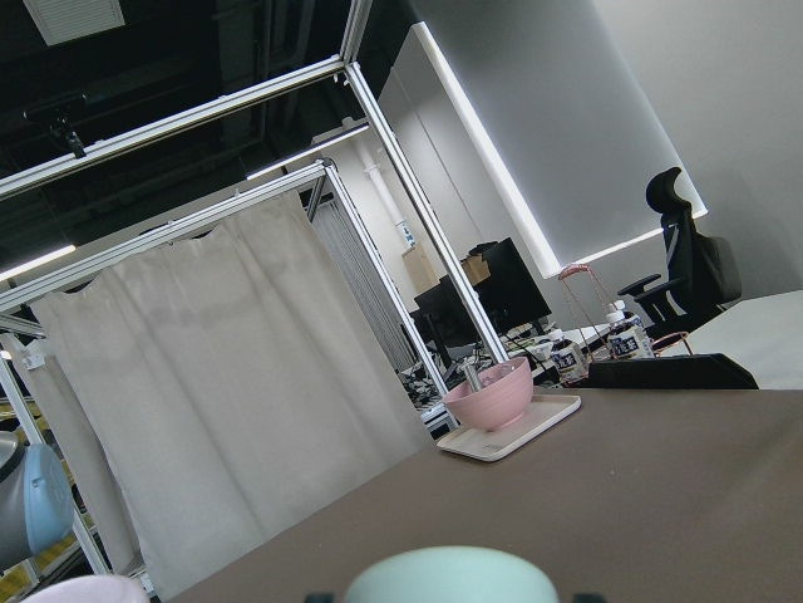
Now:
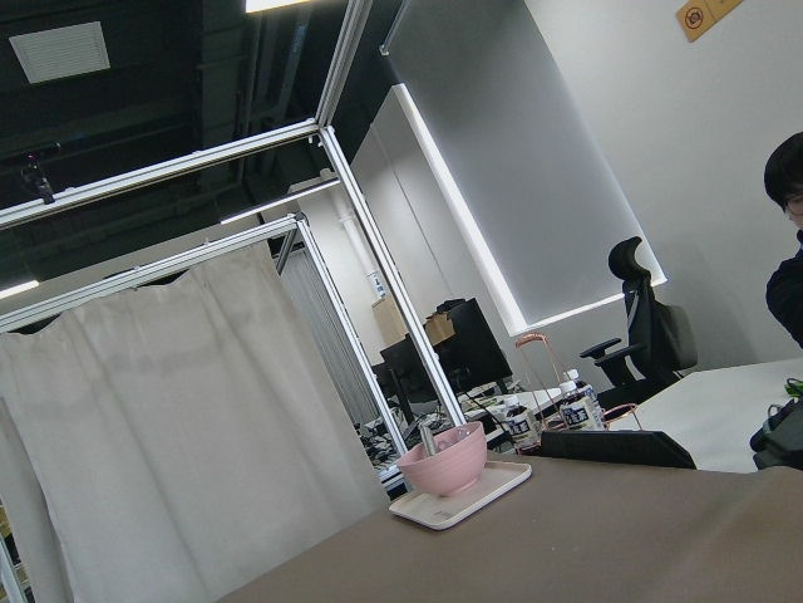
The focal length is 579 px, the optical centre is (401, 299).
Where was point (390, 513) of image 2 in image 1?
[438, 449]
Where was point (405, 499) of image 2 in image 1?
[453, 435]
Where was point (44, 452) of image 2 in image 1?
[98, 405]
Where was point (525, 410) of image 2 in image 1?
[570, 343]
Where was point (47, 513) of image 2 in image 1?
[105, 462]
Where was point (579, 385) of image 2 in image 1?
[626, 315]
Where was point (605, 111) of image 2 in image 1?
[640, 34]
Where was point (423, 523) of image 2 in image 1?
[473, 456]
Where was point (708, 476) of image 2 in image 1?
[773, 395]
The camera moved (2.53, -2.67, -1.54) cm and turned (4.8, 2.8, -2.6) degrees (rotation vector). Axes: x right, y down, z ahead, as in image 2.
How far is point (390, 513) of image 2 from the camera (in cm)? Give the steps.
Match in image 1: (438, 449)
Lens distortion: small
Without the rotation = (438, 449) rotated by (-4.8, -2.8, 2.6) degrees = (402, 503)
Parallax in x = 402 - 390 = 12 px
Pixels from centre = 402 - 401 = 1 px
Depth = (focal length * move right - pixels from centre * move ahead) / parallax = (579 * 2.53 - 1 * (-1.54)) / 12 = (1464.87 - (-1.54)) / 12 = 1466.41 / 12 = 122.2 cm
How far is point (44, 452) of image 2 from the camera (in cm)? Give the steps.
Match in image 1: (98, 405)
Lens distortion: small
Without the rotation = (98, 405) rotated by (-4.8, -2.8, 2.6) degrees = (49, 444)
Parallax in y = 444 - 452 = -8 px, too small to triangulate
Depth by eye: about 162.8 cm
